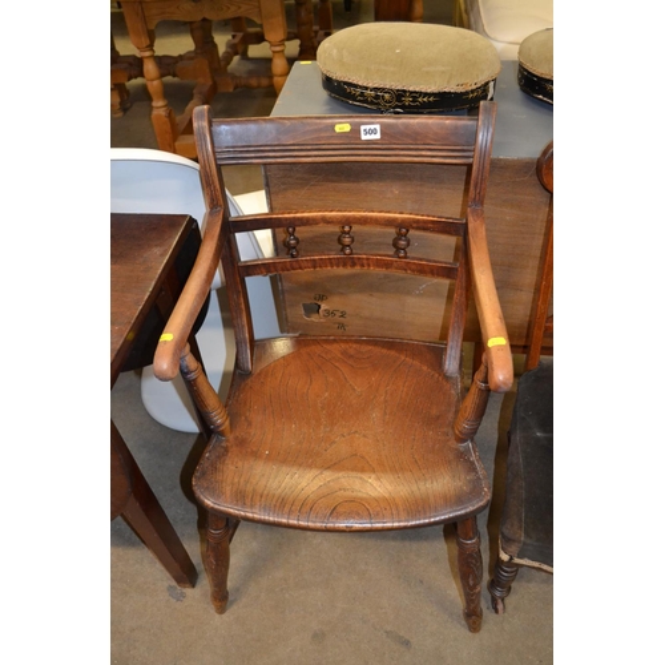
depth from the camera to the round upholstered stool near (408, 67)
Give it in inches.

73.5

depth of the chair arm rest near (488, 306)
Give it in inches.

57.7

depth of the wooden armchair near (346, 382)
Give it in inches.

68.4

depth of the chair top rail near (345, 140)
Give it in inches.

64.5

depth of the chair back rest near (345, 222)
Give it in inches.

67.1

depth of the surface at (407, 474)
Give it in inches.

62.1

